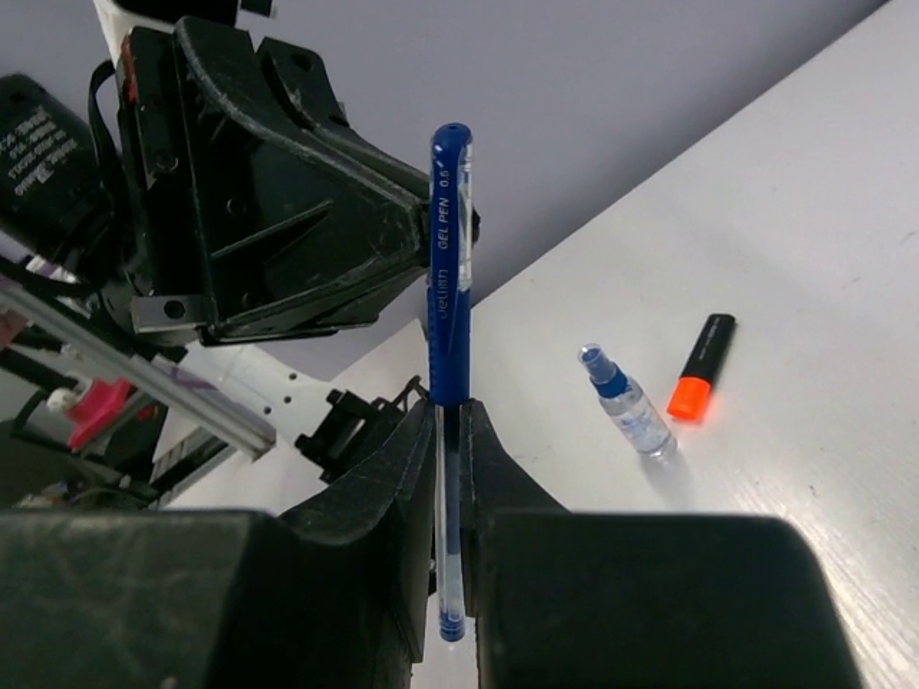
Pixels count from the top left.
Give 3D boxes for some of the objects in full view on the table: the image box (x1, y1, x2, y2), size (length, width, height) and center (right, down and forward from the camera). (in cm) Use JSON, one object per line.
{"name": "black orange highlighter", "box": [666, 314, 737, 422], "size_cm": [10.3, 2.3, 1.6], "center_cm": [20.4, 2.0, 46.5]}

